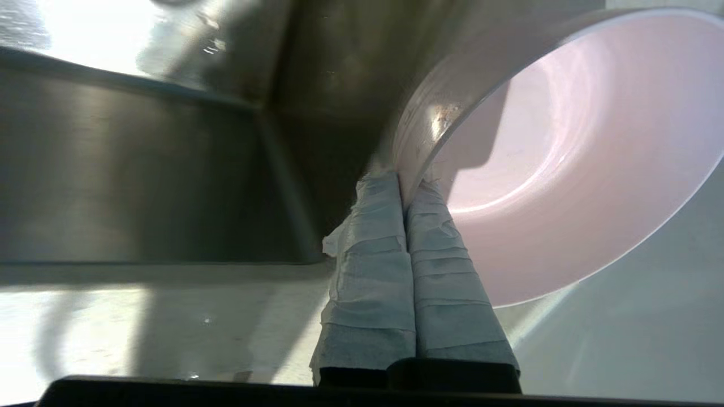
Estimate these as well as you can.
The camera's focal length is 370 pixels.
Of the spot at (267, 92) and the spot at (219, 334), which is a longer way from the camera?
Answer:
spot at (267, 92)
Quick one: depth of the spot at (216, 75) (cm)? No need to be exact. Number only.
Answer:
36
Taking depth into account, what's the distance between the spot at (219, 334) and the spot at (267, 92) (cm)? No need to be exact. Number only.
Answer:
23
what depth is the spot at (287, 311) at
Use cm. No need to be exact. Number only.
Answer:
25
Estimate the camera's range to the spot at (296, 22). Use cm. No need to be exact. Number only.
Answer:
32
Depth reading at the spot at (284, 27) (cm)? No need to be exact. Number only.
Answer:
33
